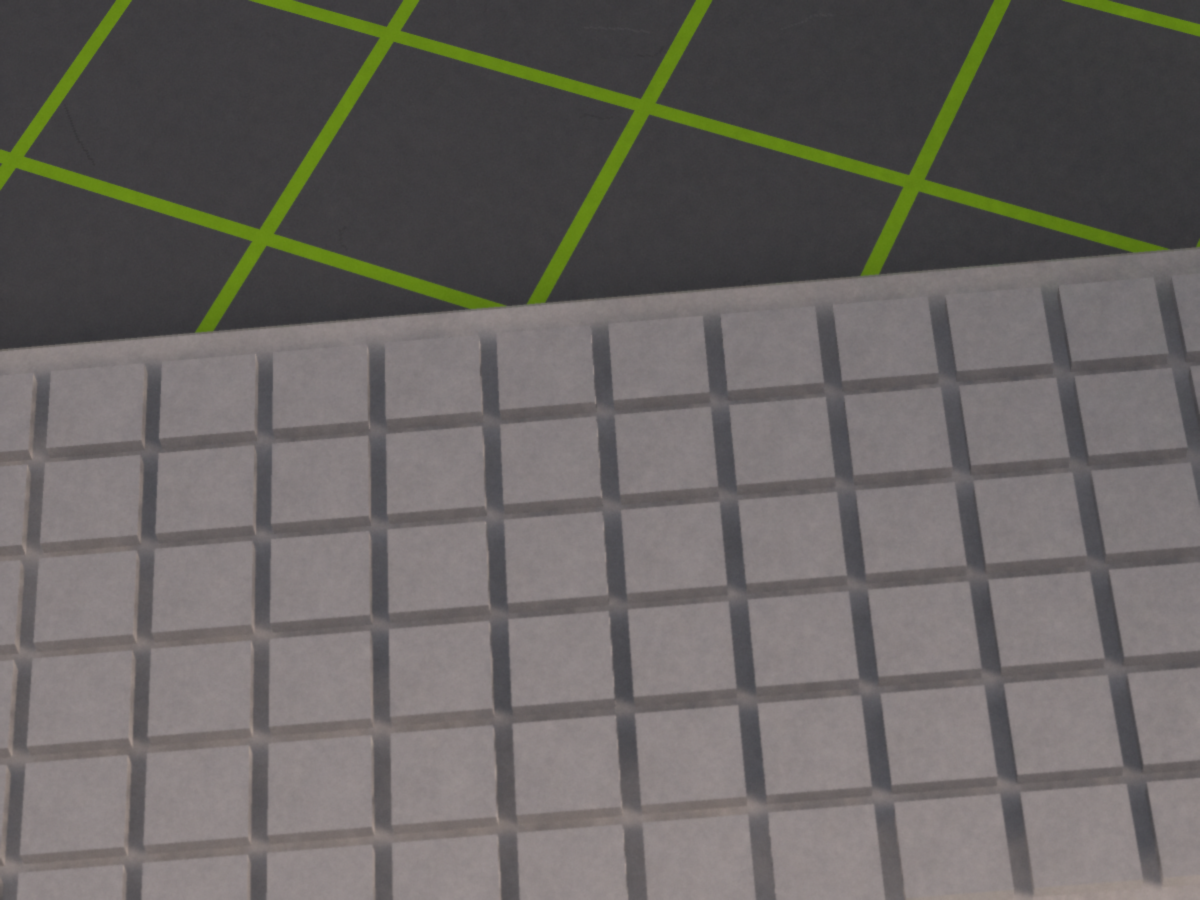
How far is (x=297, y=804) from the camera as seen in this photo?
0.46 meters

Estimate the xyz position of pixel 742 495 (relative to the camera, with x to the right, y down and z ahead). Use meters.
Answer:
(0.023, 0.007, 0.493)

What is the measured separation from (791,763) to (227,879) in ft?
0.29

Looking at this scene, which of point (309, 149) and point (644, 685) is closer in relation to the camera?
point (644, 685)

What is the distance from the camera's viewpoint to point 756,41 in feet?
1.86

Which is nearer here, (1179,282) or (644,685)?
(644,685)

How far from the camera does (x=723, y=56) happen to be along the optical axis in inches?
22.31

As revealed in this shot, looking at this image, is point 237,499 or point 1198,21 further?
point 1198,21

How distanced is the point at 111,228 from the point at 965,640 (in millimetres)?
182

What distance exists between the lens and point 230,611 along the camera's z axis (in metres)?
0.48

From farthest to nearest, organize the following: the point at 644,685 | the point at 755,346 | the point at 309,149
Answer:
the point at 309,149 → the point at 755,346 → the point at 644,685

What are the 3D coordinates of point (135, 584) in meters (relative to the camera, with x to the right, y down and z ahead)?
(-0.075, 0.022, 0.488)

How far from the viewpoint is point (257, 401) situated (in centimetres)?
51.0

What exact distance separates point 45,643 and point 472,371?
0.275ft

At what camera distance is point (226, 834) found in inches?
18.13

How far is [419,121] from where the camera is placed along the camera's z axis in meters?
0.56

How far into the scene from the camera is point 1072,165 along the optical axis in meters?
0.55

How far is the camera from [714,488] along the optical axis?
49.1 cm

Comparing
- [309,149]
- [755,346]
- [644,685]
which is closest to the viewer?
[644,685]

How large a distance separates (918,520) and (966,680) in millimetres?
29

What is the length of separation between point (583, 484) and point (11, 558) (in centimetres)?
9.5

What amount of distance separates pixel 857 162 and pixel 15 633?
17.5 cm

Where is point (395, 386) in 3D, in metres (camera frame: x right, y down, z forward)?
(-0.034, -0.011, 0.507)
